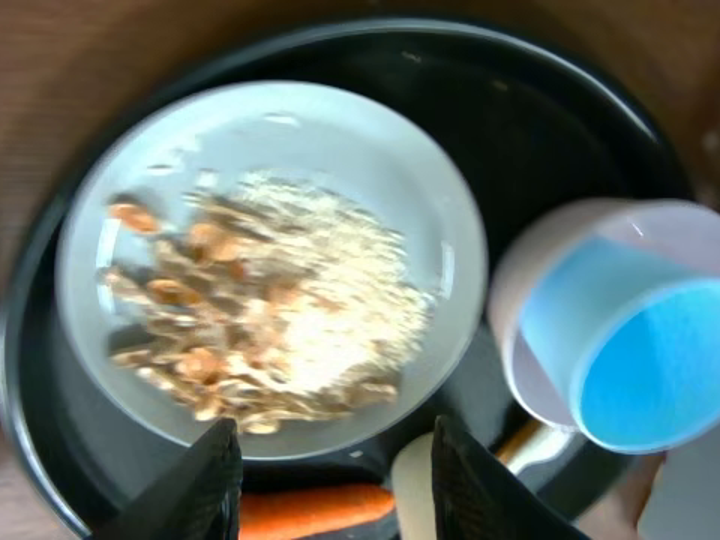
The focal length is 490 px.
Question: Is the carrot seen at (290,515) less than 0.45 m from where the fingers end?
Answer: yes

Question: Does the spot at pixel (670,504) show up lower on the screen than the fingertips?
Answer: yes

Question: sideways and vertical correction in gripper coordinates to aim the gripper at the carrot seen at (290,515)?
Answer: 0.028 m to the left, 0.179 m down

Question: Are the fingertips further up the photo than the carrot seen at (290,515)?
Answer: yes

